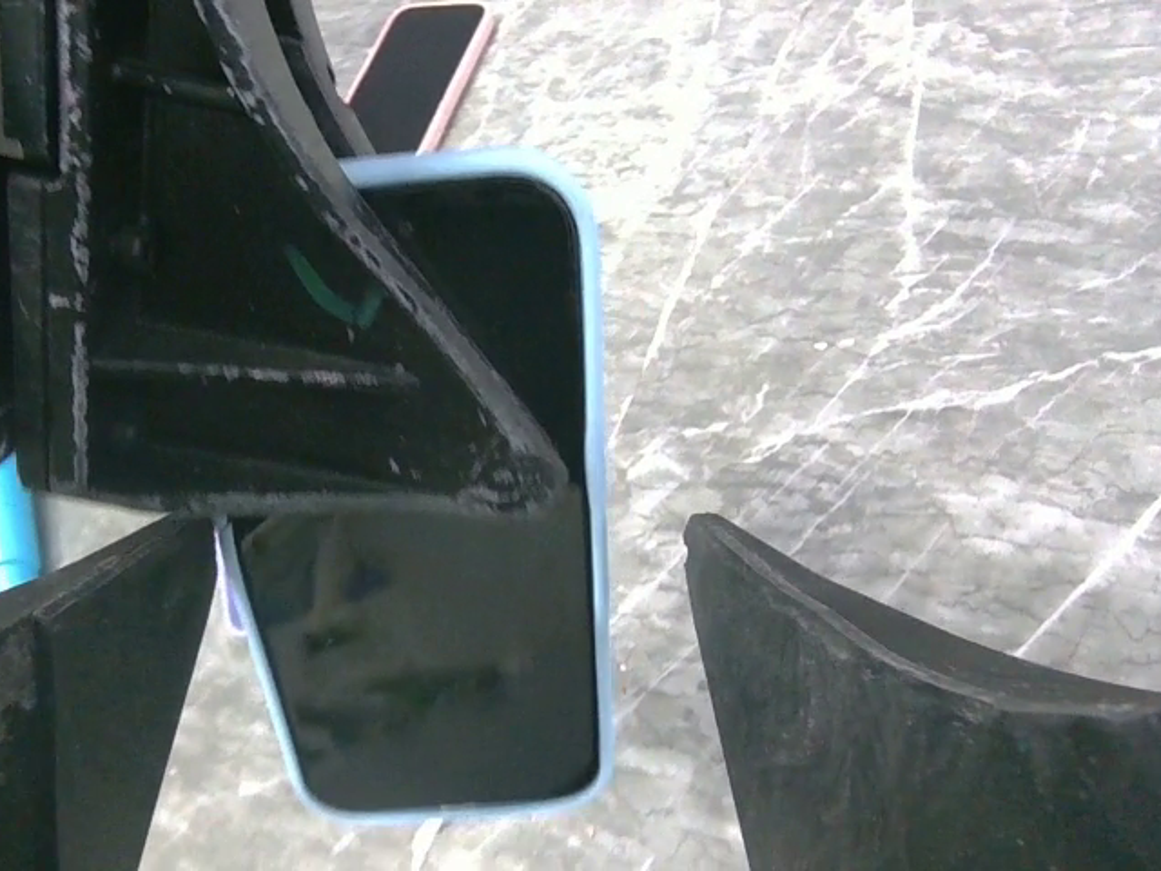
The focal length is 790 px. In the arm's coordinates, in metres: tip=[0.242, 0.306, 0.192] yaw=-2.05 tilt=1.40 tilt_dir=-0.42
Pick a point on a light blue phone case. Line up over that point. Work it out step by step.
Light blue phone case: at (389, 171)
Spot straight below the gripper: (450, 530)
Error right in the picture ≈ 0.012 m, after correcting for the viewing angle (in raw pixels, the point is left of the landing spot)
Error up in the picture ≈ 0.035 m
Picture right, in the arm's axes = (cos(yaw), sin(yaw)) = (cos(-2.05), sin(-2.05)) = (-0.461, -0.887)
Picture up, in the arm's axes = (-sin(yaw), cos(yaw)) = (0.887, -0.461)
Move = error right × picture right + error up × picture up = 0.012 × (-0.461, -0.887) + 0.035 × (0.887, -0.461) = (0.026, -0.027) m
Target = tip + move = (0.242, 0.306) + (0.026, -0.027) = (0.268, 0.279) m
Length of the move = √(0.026² + (-0.027)²) = 0.037 m
Lined up to begin with (within 0.02 m)? 0.037 ≥ 0.02, so no
